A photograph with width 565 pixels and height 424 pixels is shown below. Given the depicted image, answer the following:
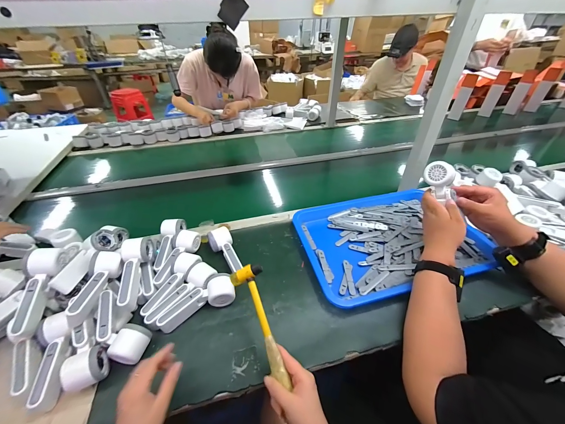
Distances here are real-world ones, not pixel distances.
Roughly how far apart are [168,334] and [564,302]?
88.7cm

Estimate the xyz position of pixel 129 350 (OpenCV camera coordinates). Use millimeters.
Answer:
(-290, 262, 454)

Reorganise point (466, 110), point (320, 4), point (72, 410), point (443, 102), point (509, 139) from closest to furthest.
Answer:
point (72, 410), point (320, 4), point (443, 102), point (466, 110), point (509, 139)

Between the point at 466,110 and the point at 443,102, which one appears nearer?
the point at 443,102

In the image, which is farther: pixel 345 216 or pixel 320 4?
pixel 345 216

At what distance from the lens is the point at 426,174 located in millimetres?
572

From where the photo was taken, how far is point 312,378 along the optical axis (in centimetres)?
38.0

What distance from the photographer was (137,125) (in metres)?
1.346

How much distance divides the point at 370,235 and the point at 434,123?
362 mm

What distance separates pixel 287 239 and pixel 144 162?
101.4cm

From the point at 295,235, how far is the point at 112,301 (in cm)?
46.0

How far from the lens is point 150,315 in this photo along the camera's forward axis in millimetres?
495

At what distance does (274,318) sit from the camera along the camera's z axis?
0.524m

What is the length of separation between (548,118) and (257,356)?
2.586 meters

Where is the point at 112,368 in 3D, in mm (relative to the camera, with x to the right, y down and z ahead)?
(-320, 295, 453)

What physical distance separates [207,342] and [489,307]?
2.028 feet

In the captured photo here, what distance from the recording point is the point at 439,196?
56.9cm

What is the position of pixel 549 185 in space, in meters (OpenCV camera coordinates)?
(0.840, -0.083, 0.759)

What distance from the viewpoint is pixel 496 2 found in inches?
23.69

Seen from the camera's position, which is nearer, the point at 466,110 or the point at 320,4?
the point at 320,4

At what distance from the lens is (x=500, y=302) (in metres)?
0.546

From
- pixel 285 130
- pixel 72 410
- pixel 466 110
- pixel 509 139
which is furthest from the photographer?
pixel 509 139

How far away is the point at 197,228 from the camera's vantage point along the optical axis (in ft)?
2.421
